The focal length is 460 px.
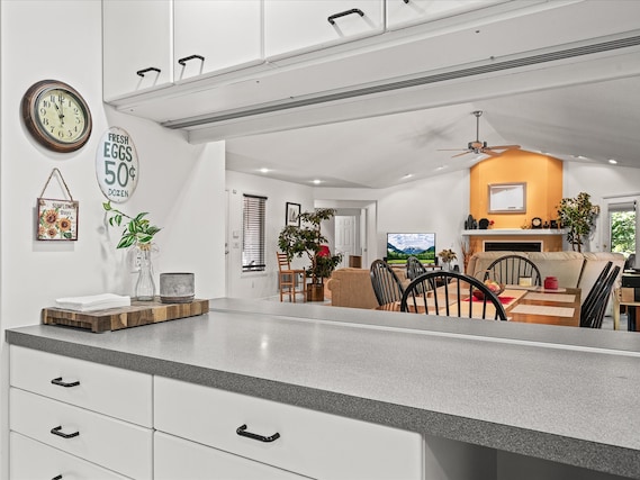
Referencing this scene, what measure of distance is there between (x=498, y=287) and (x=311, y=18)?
7.93 feet

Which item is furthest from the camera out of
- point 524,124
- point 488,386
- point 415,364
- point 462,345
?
point 524,124

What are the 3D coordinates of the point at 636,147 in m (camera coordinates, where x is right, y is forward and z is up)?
(4.63, 6.91, 1.35)

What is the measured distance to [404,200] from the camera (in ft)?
38.3

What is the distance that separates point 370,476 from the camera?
2.64 feet

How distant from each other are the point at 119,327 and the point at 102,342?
0.58 ft

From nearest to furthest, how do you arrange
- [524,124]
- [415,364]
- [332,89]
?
[415,364], [332,89], [524,124]

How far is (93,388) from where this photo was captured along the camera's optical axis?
122 centimetres

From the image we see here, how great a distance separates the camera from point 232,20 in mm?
1419

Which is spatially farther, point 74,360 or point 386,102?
point 386,102

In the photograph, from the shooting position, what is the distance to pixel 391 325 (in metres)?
1.54

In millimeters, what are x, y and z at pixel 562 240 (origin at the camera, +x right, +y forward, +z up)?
(5389, 10432, 0)

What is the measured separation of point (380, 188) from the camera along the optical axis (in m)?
11.6

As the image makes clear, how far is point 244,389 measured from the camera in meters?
0.95

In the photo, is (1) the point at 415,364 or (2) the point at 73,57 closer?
(1) the point at 415,364

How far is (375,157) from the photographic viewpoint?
335 inches

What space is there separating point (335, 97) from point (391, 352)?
3.01 feet

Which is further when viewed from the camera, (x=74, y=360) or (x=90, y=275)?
(x=90, y=275)

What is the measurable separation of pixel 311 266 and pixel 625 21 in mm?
8287

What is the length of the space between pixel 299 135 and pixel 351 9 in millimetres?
5419

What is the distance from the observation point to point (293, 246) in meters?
9.01

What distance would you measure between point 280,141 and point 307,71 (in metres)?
5.24

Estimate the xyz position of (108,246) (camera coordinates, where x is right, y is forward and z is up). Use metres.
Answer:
(-0.82, 1.78, -0.03)
